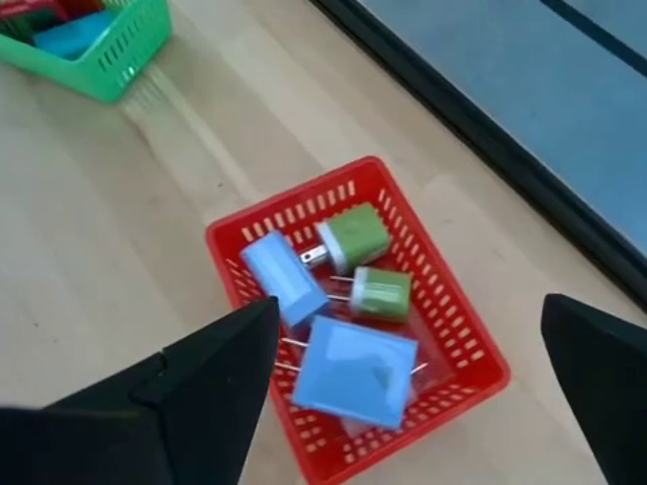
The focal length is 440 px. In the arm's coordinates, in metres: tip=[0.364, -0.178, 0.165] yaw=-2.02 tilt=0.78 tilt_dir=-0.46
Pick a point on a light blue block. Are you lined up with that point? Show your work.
Light blue block: at (357, 359)
Spot straight below the gripper: (395, 377)
Offset right in the image ≈ -0.020 m
Offset up in the image ≈ 0.008 m
Image right, in the arm's axes = (cos(yaw), sin(yaw)) = (cos(-2.02), sin(-2.02)) = (-0.434, -0.901)
Image up, in the arm's axes = (-sin(yaw), cos(yaw)) = (0.901, -0.434)
Move = offset right · image right + offset up · image up = -0.020 · (-0.434, -0.901) + 0.008 · (0.901, -0.434) = (0.016, 0.015) m
Target = tip + move = (0.364, -0.178) + (0.016, 0.015) = (0.380, -0.163) m
Length of the move = √(0.016² + 0.015²) = 0.022 m
Lined up (within 0.02 m)? 0.022 ≥ 0.02, so no
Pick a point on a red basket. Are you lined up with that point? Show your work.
Red basket: at (465, 375)
Spot straight below the gripper: (395, 377)
Offset right in the image ≈ 0.043 m
Offset up in the image ≈ 0.007 m
Image right, in the arm's axes = (cos(yaw), sin(yaw)) = (cos(-2.02), sin(-2.02)) = (-0.434, -0.901)
Image up, in the arm's axes = (-sin(yaw), cos(yaw)) = (0.901, -0.434)
Move = offset right · image right + offset up · image up = 0.043 · (-0.434, -0.901) + 0.007 · (0.901, -0.434) = (-0.012, -0.042) m
Target = tip + move = (0.364, -0.178) + (-0.012, -0.042) = (0.352, -0.220) m
Length of the move = √((-0.012)² + (-0.042)²) = 0.044 m
Lined up (within 0.02 m)? 0.044 ≥ 0.02, so no
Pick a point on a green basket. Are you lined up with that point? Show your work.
Green basket: at (100, 74)
Spot straight below the gripper: (395, 377)
Offset right in the image ≈ -0.215 m
Offset up in the image ≈ 0.216 m
Image right, in the arm's axes = (cos(yaw), sin(yaw)) = (cos(-2.02), sin(-2.02)) = (-0.434, -0.901)
Image up, in the arm's axes = (-sin(yaw), cos(yaw)) = (0.901, -0.434)
Move = offset right · image right + offset up · image up = -0.215 · (-0.434, -0.901) + 0.216 · (0.901, -0.434) = (0.288, 0.100) m
Target = tip + move = (0.364, -0.178) + (0.288, 0.100) = (0.652, -0.078) m
Length of the move = √(0.288² + 0.100²) = 0.305 m
Lined up (within 0.02 m)? 0.305 ≥ 0.02, so no
